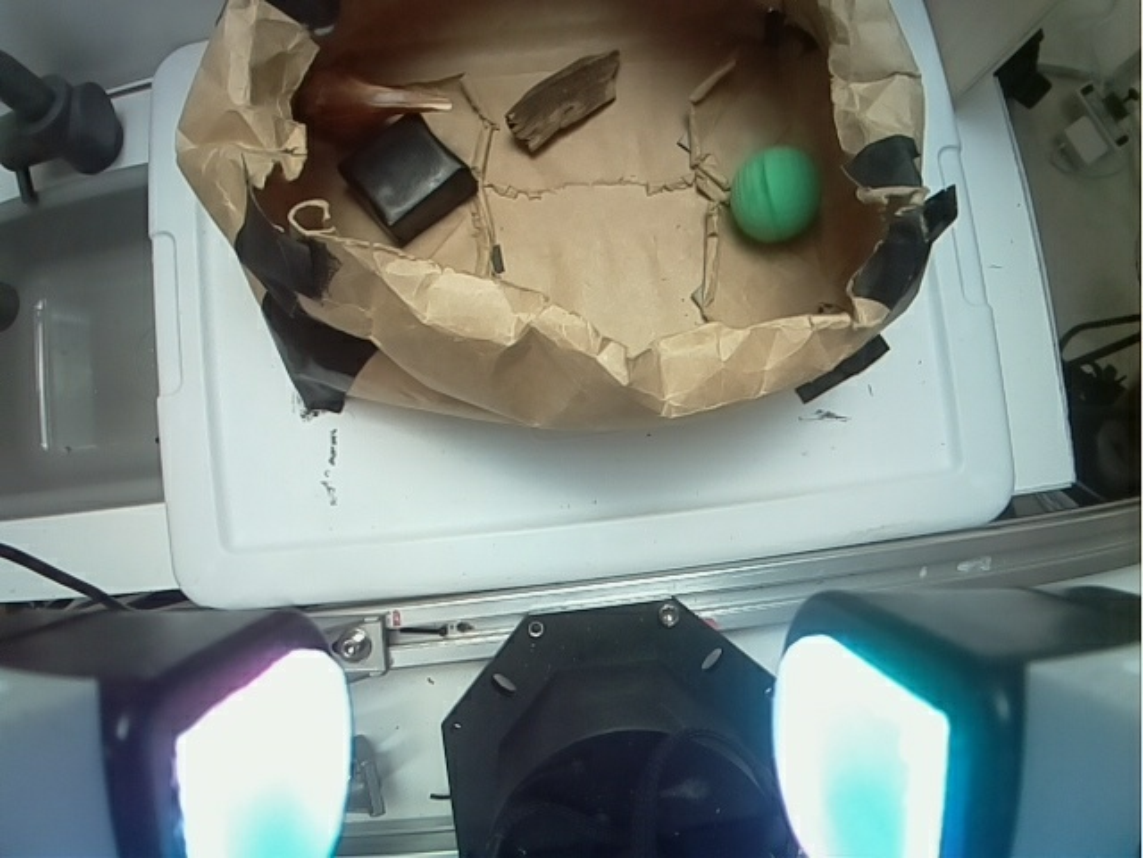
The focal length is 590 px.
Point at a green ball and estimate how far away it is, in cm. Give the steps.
Position in the image: (775, 192)
Opposite edges: (775, 147), (775, 242)
Size in the image = 242 − 147 = 95 px
Physical size ≈ 4.1 cm
Distance from the camera = focal length × physical size ÷ size in the image = 590 × 4.1 ÷ 95 = 25.5 cm
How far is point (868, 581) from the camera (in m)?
0.279
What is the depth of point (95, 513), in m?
0.288
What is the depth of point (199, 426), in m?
0.284
